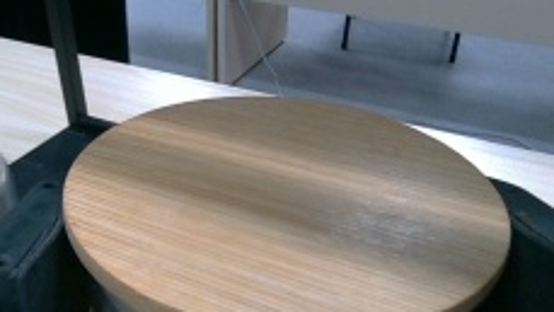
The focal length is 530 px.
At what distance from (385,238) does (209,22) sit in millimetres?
1708

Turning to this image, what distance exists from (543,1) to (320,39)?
1.041 m

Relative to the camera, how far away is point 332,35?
2.329m

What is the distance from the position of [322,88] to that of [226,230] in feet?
6.166

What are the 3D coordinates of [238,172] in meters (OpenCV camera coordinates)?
(-0.006, 0.002, 0.073)

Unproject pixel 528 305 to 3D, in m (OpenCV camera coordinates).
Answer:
(0.035, 0.021, 0.076)

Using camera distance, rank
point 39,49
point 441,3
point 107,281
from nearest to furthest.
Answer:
1. point 107,281
2. point 39,49
3. point 441,3

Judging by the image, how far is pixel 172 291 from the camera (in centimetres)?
5.3

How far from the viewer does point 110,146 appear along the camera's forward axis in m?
0.077

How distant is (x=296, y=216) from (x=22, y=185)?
0.254 meters

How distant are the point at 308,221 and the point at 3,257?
38 mm

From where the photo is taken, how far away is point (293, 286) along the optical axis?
0.055m

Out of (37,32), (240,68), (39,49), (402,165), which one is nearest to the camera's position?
(402,165)

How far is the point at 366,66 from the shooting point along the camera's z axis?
207.9cm

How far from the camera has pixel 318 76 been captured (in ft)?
6.530

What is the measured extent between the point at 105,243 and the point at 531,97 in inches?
82.78

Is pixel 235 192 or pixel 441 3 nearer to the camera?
pixel 235 192

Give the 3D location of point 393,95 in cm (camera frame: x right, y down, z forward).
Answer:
(39.9, -21.0, 189.7)

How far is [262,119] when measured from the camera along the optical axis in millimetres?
87

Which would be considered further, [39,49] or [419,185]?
[39,49]

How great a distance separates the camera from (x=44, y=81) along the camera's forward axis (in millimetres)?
415

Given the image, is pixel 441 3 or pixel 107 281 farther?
pixel 441 3

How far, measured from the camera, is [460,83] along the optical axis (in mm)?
2002
